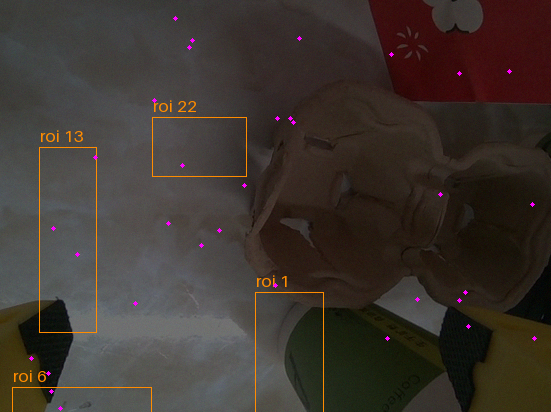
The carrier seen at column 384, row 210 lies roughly 5.5 in from the fingertips.
